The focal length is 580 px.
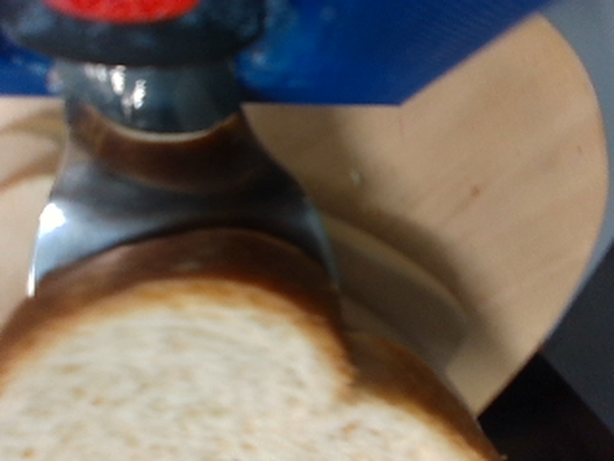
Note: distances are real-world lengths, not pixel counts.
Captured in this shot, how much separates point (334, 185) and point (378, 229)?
14mm

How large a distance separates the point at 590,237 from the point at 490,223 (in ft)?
0.078

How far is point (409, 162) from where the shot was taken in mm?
117

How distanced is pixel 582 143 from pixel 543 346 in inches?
2.42

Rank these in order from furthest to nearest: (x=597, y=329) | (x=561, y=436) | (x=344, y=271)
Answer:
1. (x=597, y=329)
2. (x=561, y=436)
3. (x=344, y=271)

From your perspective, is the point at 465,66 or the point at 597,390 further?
the point at 597,390

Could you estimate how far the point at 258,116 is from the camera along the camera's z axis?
0.109 metres

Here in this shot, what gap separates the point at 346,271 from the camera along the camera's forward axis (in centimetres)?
10.7

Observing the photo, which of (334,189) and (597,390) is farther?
(597,390)

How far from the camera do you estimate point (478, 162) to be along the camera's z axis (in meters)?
0.119

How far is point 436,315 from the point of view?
0.115 metres

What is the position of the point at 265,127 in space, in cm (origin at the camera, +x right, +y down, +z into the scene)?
(-0.9, -1.9, 11.0)

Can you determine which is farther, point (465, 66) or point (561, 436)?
point (561, 436)

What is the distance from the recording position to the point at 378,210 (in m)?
0.119

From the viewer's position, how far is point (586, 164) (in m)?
0.122

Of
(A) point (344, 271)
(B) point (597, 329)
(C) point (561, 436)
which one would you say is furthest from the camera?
(B) point (597, 329)

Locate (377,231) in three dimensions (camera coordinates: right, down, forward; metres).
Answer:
(0.013, 0.001, 0.121)

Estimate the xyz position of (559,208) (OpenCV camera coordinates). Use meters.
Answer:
(0.052, -0.004, 0.125)

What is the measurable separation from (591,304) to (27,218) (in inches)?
5.36

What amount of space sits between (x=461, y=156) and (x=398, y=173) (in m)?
0.013

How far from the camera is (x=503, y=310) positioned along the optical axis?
132mm

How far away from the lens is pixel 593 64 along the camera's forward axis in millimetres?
132
